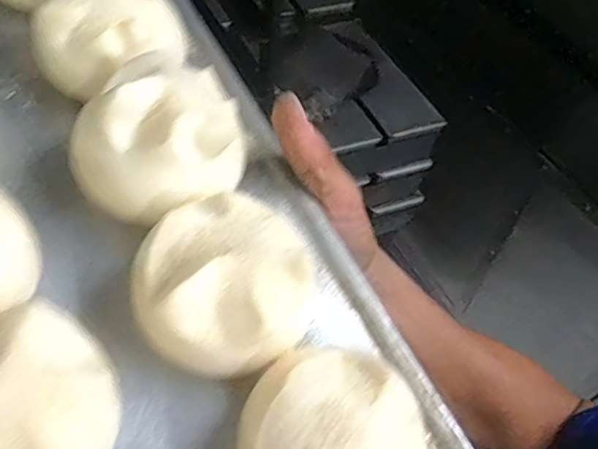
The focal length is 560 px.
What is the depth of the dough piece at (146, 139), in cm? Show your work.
Opposite edges: (69, 139), (246, 139)
Actual size: about 7.1 cm
Size in the image = 246 - 69 = 177 px
Depth = focal length * actual size / size in the image = 560 * 7.1 / 177 = 22.5 cm
